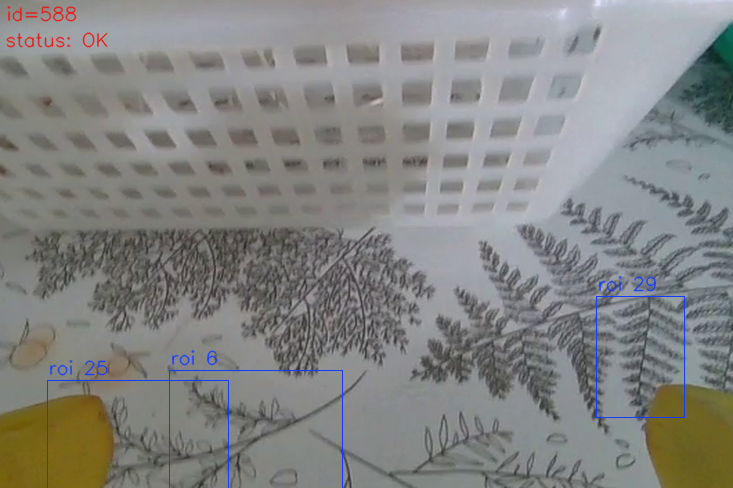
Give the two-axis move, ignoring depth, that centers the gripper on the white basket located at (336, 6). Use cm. left: 0.7 centimetres / up: 6.6 centimetres
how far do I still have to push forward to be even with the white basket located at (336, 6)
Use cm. 2.1 centimetres
